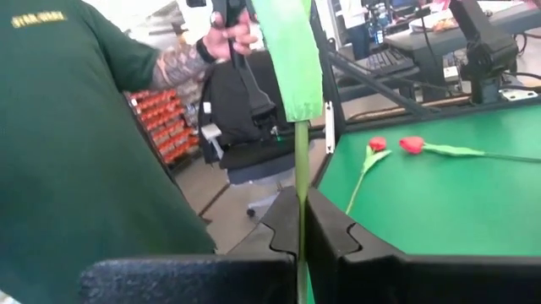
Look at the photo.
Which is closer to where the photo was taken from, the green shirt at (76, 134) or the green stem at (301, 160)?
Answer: the green stem
